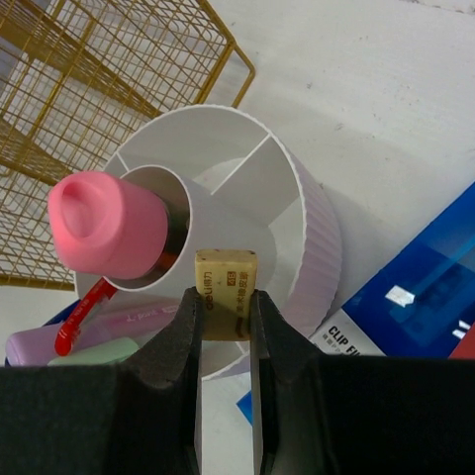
forward reach from the fingertips to the round white organizer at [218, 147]: 13 cm.
